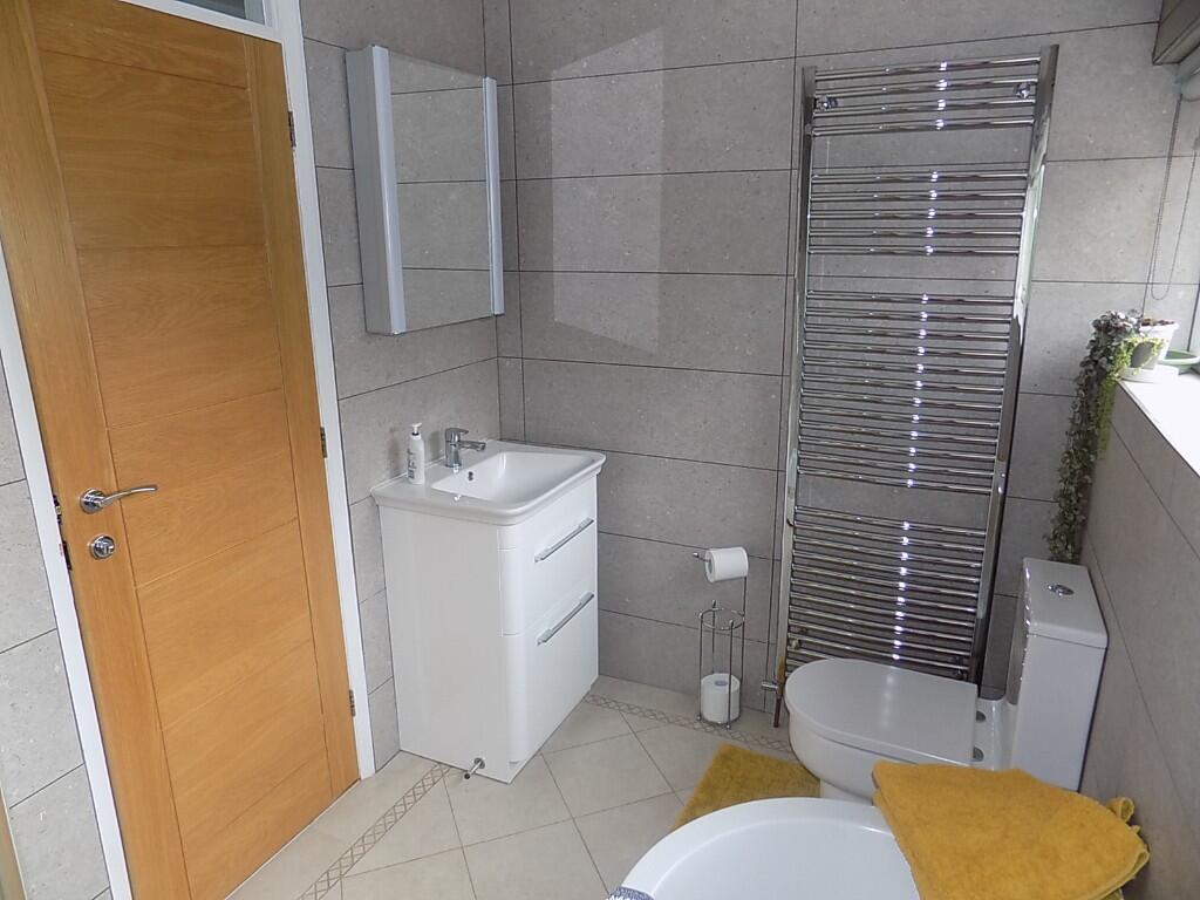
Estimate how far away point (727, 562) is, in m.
2.446
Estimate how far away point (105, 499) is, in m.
1.531
